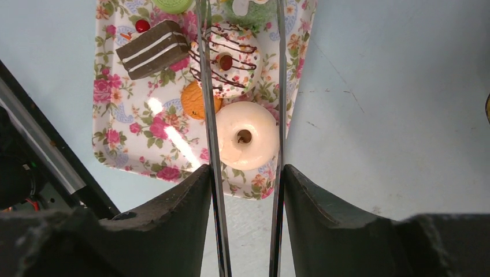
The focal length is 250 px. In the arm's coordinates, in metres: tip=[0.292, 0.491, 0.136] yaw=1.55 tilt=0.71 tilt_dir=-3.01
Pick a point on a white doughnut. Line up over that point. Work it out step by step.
White doughnut: pixel (244, 116)
Going straight down, the gripper lands at: (259, 139)
Offset right in the image ~ -0.014 m
Offset up in the image ~ 0.022 m
Image right, in the arm's axes = (cos(yaw), sin(yaw)) = (cos(1.55), sin(1.55)) = (0.021, 1.000)
Image up, in the arm's axes = (-sin(yaw), cos(yaw)) = (-1.000, 0.021)
Move = offset right * image right + offset up * image up = -0.014 * (0.021, 1.000) + 0.022 * (-1.000, 0.021) = (-0.022, -0.014) m
Target = tip + move = (0.292, 0.491) + (-0.022, -0.014) = (0.270, 0.477) m
Length of the move = sqrt((-0.022)**2 + (-0.014)**2) = 0.026 m
Already lined up (within 0.02 m)? 0.026 >= 0.02, so no
